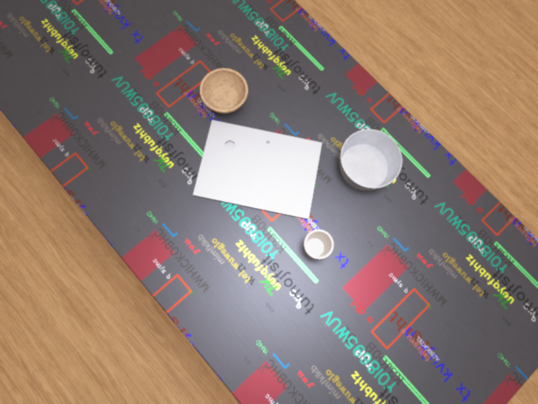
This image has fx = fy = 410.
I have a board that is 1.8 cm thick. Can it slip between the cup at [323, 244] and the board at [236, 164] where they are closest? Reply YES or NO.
YES
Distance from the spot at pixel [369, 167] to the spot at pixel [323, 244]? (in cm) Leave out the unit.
17.4
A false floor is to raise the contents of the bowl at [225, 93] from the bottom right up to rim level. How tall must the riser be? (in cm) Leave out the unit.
2.9
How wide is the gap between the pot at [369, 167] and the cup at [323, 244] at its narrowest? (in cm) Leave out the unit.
10.3
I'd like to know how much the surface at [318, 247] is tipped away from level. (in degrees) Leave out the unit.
1
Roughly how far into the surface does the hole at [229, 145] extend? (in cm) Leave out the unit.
0.7
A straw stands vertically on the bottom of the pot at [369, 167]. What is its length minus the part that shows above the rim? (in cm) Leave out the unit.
4.7
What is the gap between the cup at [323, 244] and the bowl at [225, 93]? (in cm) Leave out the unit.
26.8
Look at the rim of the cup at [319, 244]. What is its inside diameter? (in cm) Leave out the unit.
4.5
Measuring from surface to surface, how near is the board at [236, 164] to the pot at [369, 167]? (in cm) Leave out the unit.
3.8
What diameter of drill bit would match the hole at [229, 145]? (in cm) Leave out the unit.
2.0
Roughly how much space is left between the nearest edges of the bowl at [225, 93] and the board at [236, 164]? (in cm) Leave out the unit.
1.6
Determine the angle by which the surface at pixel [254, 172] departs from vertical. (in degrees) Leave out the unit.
90
